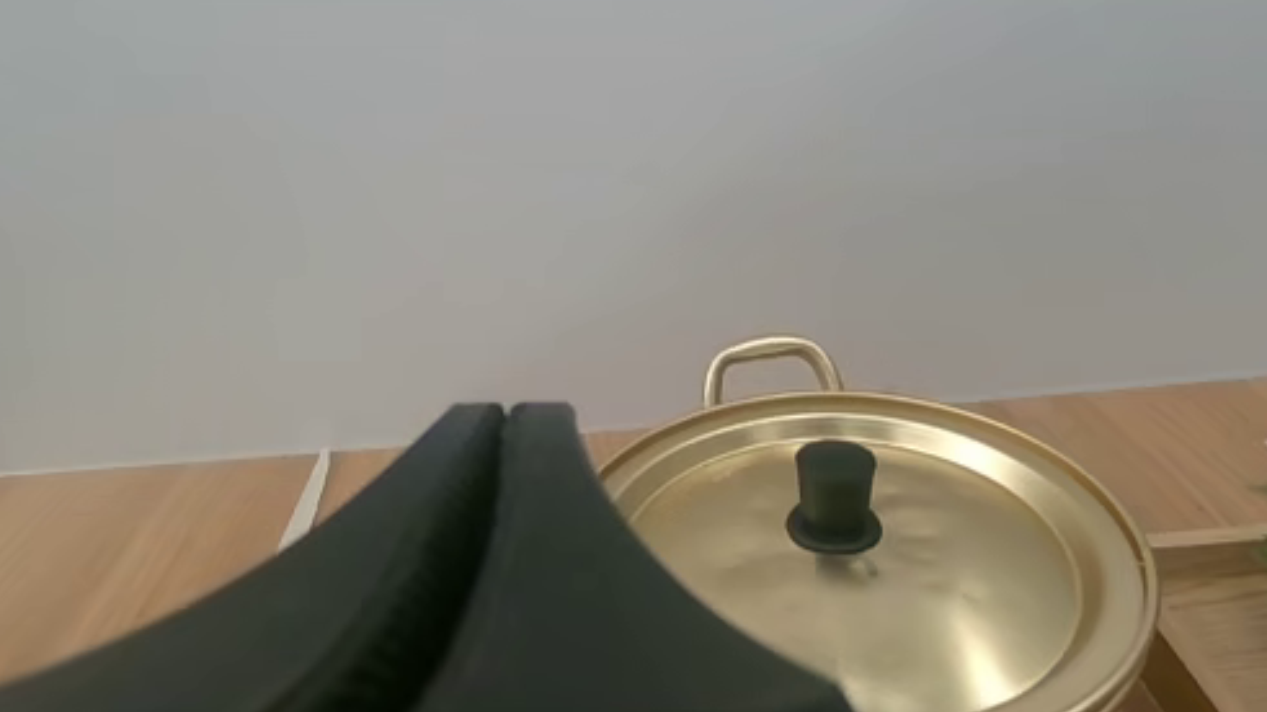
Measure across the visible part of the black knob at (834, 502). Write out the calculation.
Physical size ≈ 3.1 cm
Edges: (834, 442), (834, 553)
Size in pixels = 553 - 442 = 111 px
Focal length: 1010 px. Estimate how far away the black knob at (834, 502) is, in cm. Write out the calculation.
Distance from the camera = focal length * physical size / size in pixels = 1010 * 3.1 / 111 = 28.2 cm
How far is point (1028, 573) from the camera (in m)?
0.282
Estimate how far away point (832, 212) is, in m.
0.482
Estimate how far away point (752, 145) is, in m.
0.470
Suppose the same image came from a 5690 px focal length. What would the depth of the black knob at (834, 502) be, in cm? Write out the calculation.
Distance from the camera = focal length * physical size / size in pixels = 5690 * 3.1 / 111 = 158.9 cm
